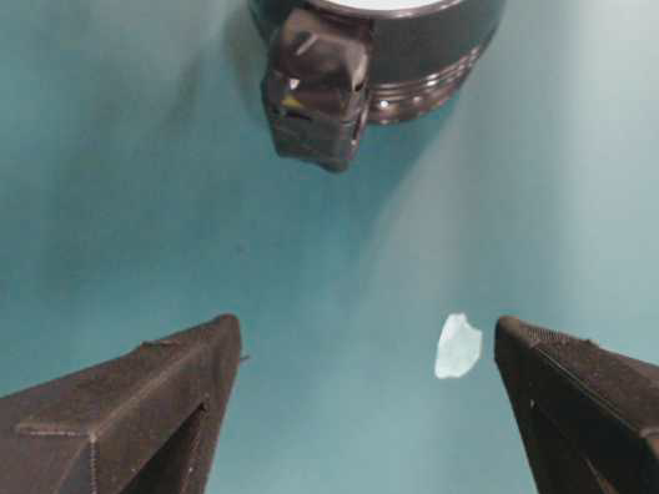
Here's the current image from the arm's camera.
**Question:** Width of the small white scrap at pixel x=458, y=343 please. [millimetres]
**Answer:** 12 mm

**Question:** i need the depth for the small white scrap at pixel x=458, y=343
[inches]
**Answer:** 8.8 in

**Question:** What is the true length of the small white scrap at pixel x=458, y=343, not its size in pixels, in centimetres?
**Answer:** 1.8 cm

